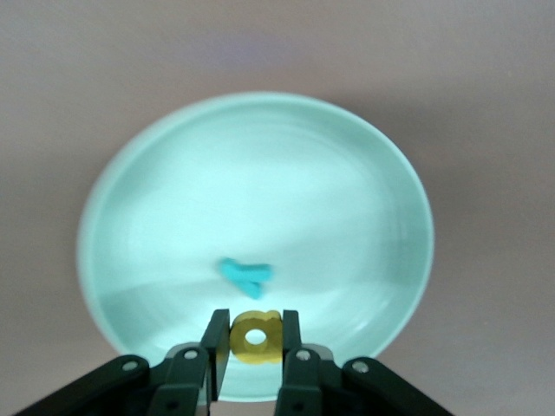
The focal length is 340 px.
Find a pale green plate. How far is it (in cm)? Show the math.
Position in the image: (173, 174)
Edge pixels: (80, 228), (433, 229)
Size in the image = √((433 - 80)² + (229 - 228)²) = 353 px
Physical size ≈ 20.7 cm
Depth = focal length · physical size / size in the image = 340 · 20.7 / 353 = 19.9 cm
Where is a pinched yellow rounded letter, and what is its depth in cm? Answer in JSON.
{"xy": [254, 337], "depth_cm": 15.9}
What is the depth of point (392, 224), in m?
0.208
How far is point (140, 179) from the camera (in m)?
0.175
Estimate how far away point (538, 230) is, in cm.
23.7
